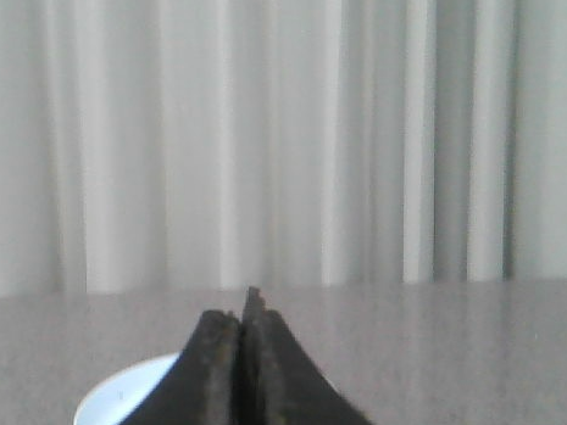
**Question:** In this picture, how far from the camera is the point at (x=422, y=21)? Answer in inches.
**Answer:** 29.2

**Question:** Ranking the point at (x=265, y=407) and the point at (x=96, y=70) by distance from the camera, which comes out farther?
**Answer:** point at (x=96, y=70)

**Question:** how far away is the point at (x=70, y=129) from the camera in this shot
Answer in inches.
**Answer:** 29.0

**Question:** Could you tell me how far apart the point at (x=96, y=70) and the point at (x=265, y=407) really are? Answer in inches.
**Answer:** 27.4

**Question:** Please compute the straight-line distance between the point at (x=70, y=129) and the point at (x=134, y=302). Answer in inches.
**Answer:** 9.1

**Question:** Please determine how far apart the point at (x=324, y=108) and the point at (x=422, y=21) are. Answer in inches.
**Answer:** 6.1

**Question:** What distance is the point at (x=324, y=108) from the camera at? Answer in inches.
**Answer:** 29.7

